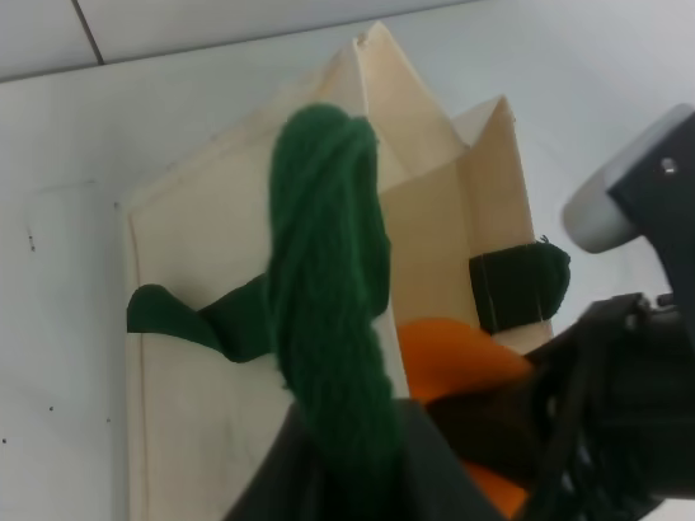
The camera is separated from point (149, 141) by 49.1 cm.
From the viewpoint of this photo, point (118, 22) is 46.6 cm away.
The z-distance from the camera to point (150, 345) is 46.1 cm.
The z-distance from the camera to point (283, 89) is 48.7 cm.
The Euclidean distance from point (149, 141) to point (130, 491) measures 21.4 cm.
